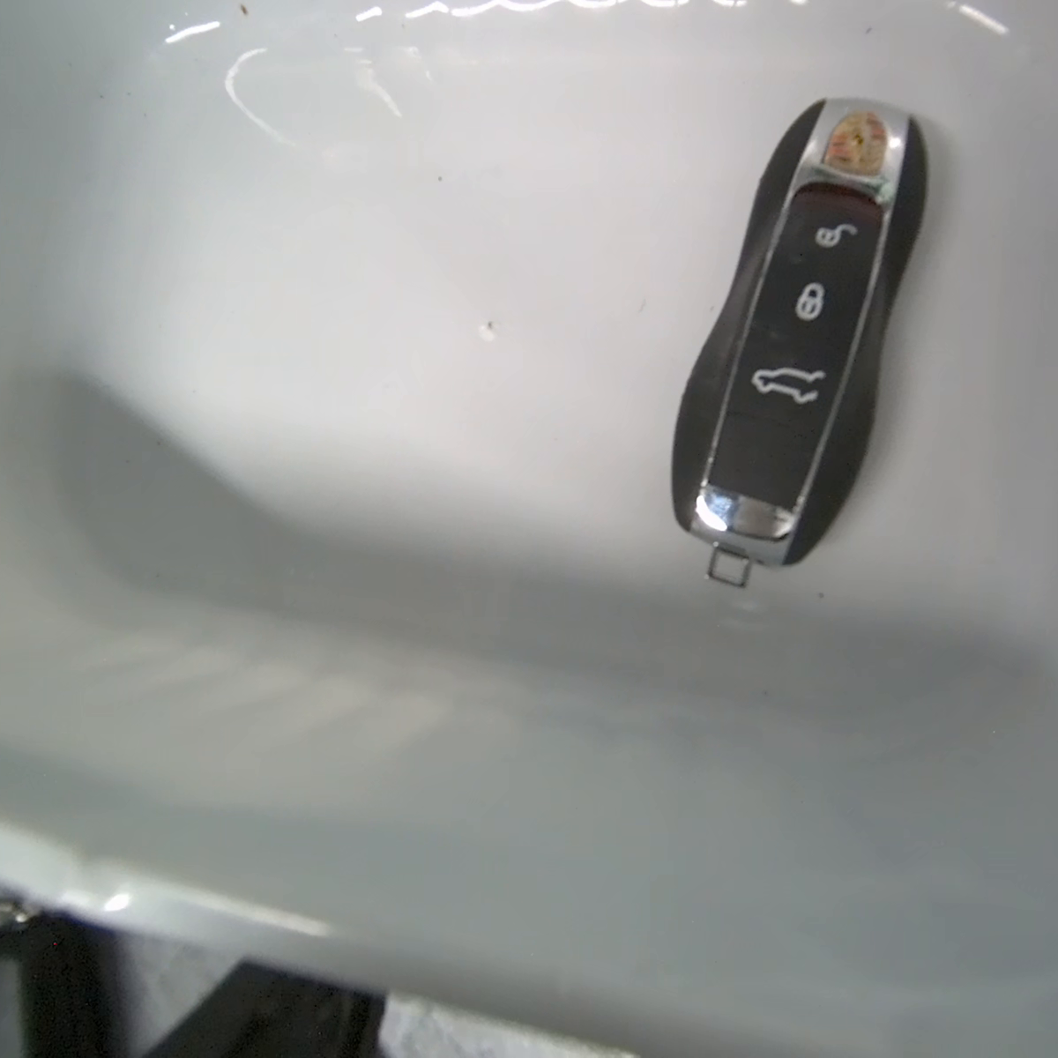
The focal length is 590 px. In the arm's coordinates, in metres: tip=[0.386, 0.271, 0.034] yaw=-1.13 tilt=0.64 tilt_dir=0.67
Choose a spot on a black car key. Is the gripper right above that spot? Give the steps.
Black car key: at (779, 394)
Where the gripper would land: (611, 814)
Gap right in the image ≈ 0.032 m
Gap up in the image ≈ 0.069 m
Image right, in the arm's axes = (cos(yaw), sin(yaw)) = (cos(-1.13), sin(-1.13)) = (0.427, -0.904)
Image up, in the arm's axes = (-sin(yaw), cos(yaw)) = (0.904, 0.427)
Move = gap right × image right + gap up × image up = 0.032 × (0.427, -0.904) + 0.069 × (0.904, 0.427) = (0.076, 0.001) m
Goal = tip + move = (0.386, 0.271) + (0.076, 0.001) = (0.462, 0.272) m
Distance to move = √(0.076² + 0.001²) = 0.076 m
Lined up (within 0.02 m)? 0.076 ≥ 0.02, so no
